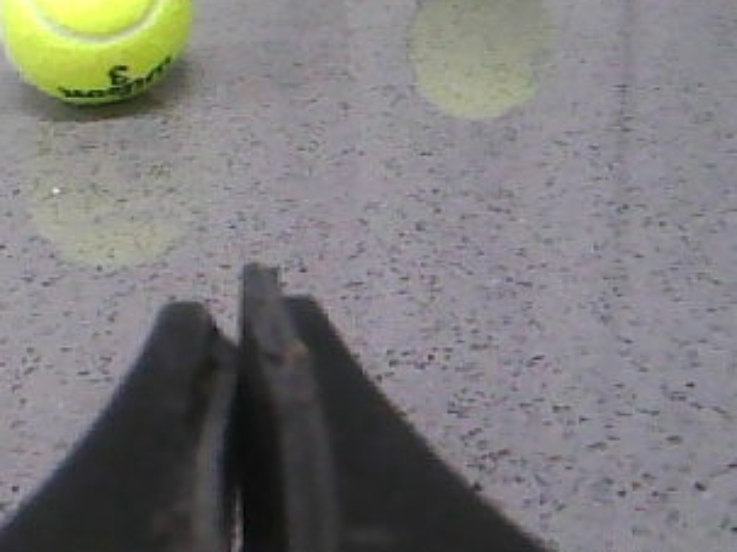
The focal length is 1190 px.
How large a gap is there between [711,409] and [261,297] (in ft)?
0.551

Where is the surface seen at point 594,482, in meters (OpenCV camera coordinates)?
(0.043, 0.039, 0.247)

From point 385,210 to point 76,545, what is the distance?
27.6 centimetres

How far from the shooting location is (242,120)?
1.343ft

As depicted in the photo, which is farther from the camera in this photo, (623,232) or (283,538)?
(623,232)

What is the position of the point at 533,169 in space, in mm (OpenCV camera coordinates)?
(50, -33, 369)

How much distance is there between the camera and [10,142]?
402 millimetres

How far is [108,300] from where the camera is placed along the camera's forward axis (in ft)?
1.015

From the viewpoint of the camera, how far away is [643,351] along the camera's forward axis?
28.5cm

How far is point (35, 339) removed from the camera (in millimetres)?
294

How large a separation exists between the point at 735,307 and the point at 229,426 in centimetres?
21.6

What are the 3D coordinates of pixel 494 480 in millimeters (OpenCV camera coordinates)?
(24, 39, 248)

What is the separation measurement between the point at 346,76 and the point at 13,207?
142mm

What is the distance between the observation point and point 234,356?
118 mm

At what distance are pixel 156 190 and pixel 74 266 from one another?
0.048 metres

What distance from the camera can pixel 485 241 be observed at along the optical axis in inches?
12.99

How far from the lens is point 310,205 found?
354 millimetres

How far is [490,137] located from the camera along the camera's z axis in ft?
1.277

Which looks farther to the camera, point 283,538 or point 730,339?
point 730,339

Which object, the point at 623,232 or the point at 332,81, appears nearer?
the point at 623,232

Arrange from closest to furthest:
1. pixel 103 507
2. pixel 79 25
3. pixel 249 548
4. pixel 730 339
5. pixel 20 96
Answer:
pixel 103 507 → pixel 249 548 → pixel 730 339 → pixel 79 25 → pixel 20 96

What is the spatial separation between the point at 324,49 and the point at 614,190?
0.519ft

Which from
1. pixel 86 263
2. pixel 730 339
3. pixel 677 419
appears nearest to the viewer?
pixel 677 419
